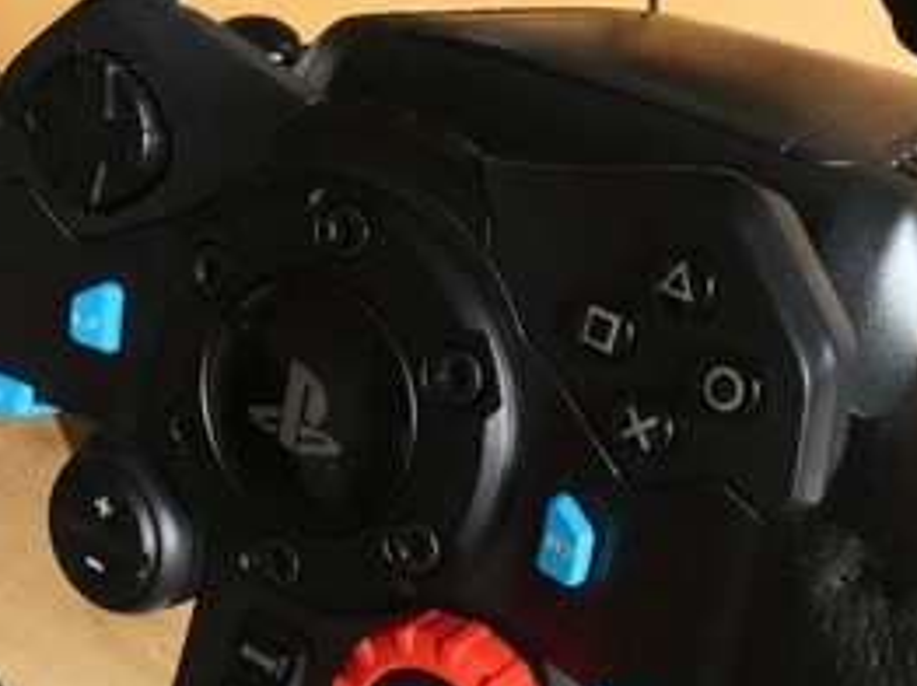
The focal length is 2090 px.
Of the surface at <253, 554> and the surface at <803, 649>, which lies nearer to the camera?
the surface at <803, 649>
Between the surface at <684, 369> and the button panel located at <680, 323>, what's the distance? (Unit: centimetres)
0.6 centimeters
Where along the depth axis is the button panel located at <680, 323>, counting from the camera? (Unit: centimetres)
26.3 centimeters
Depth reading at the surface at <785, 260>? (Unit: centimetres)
25.6 centimeters
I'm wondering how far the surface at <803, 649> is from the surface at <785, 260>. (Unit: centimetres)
4.8 centimeters
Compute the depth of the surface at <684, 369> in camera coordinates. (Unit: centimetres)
26.3 centimeters
